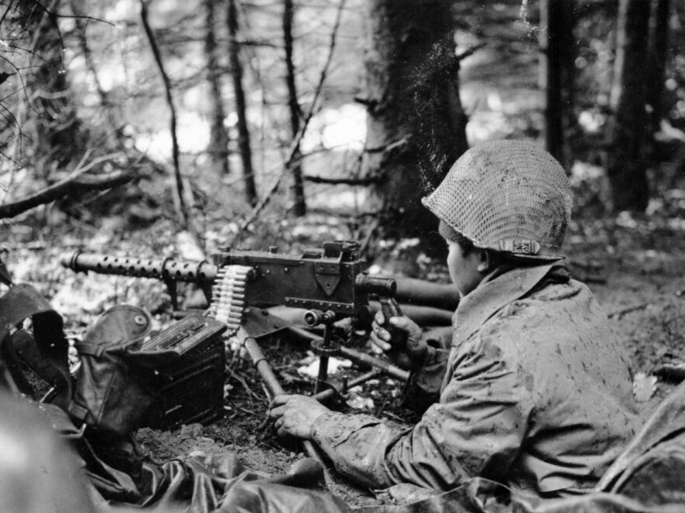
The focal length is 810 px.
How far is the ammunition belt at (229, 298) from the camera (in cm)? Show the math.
Endpoints: (242, 265), (228, 332)
Physical span ~ 35.2 cm
Span in the image = sqrt((242 - 228)**2 + (332 - 265)**2) = 68 px
Depth = focal length * physical span / span in the image = 810 * 35.2 / 68 = 419.3 cm
